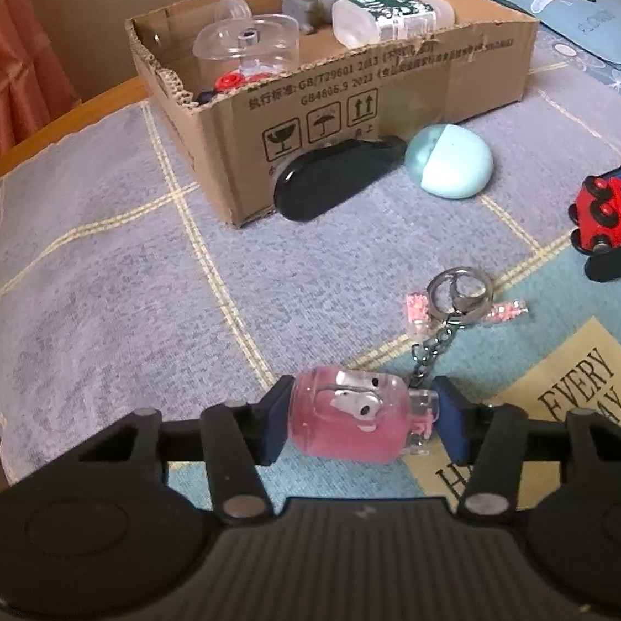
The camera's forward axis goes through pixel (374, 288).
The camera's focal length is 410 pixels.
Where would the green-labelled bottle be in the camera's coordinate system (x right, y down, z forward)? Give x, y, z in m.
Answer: [0.019, -0.203, 0.263]
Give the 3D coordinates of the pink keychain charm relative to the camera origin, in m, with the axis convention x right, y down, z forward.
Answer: [-0.005, 0.043, 0.133]
